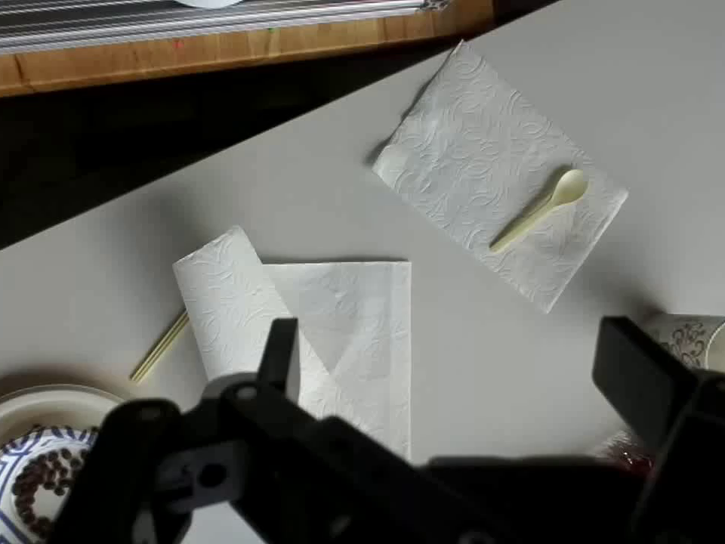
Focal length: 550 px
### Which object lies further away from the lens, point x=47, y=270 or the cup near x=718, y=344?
cup near x=718, y=344

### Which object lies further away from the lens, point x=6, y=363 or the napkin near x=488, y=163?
napkin near x=488, y=163

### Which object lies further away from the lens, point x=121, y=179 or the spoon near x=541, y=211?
point x=121, y=179

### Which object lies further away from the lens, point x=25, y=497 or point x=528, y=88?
point x=528, y=88

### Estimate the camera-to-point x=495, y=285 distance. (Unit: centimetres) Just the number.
65.0

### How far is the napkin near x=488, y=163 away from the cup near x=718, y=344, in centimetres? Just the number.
33.5

